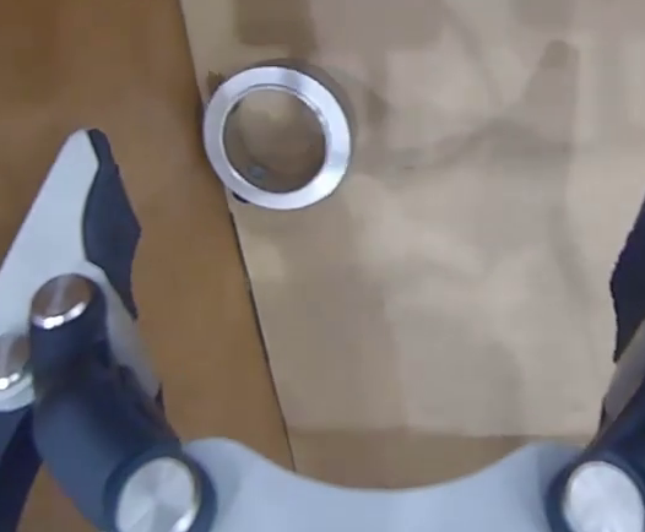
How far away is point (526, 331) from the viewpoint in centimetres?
22.2

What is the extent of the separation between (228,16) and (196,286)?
8.9 centimetres

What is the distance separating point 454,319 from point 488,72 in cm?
9.5

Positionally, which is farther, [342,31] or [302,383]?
[302,383]

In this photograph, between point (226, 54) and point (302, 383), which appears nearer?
point (226, 54)

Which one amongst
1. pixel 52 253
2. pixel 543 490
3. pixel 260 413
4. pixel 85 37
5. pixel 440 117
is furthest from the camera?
pixel 260 413

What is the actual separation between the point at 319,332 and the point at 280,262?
3.3cm

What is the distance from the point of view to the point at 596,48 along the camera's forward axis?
0.531 ft

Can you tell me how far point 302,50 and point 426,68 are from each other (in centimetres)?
4.1

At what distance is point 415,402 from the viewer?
250mm

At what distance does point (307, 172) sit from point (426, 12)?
0.068m

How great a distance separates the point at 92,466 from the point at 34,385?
0.059 feet

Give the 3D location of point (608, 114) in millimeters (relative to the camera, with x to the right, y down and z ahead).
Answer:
(90, -46, 172)

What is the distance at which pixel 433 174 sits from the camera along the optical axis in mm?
197

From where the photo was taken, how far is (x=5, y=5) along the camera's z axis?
0.405ft

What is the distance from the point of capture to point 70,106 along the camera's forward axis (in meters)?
0.145

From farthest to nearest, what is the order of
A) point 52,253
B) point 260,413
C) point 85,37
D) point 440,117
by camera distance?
point 260,413 → point 440,117 → point 85,37 → point 52,253

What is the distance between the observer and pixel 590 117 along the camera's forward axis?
174 mm

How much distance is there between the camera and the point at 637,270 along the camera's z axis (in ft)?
0.301

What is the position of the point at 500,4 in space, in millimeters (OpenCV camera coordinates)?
(53, -78, 162)

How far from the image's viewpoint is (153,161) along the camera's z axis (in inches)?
7.00

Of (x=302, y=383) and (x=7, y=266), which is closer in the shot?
(x=7, y=266)

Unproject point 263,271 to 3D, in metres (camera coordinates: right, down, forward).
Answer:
(-0.023, 0.001, 0.232)
